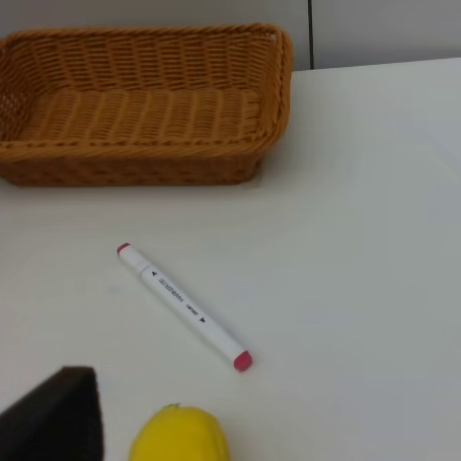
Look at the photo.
how much to nudge the hand left or right for the lemon at (180, 443)
Give it in centimeters. Answer in JSON. Positive means right.
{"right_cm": -6.7}
The lemon at (180, 443): does the gripper go up or down in its camera picture to point straight at it? Answer in JSON.
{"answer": "down"}
What's the remaining forward stroke to the marker at (151, 276)? Give it in centimeters. Answer in JSON.
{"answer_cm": 31.1}
